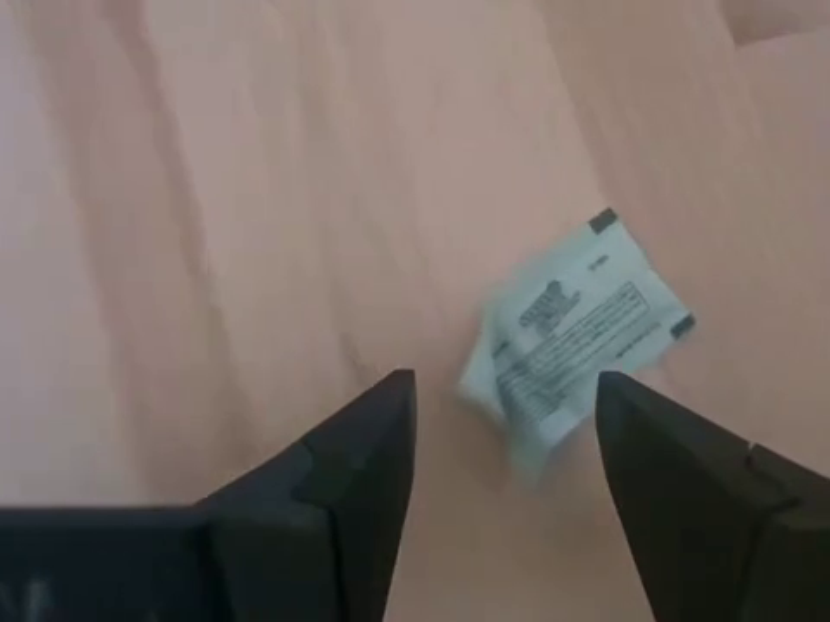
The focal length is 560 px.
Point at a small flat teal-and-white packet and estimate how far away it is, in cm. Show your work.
Pixel: (574, 337)
Endpoints: (484, 412), (646, 259)
Apparent size = √((646 - 484)² + (412 - 259)²) = 223 px
Physical size ≈ 5.2 cm
Depth = focal length × physical size / apparent size = 560 × 5.2 / 223 = 13.1 cm
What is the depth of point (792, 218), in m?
0.13
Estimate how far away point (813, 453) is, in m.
0.13
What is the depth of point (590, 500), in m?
0.12
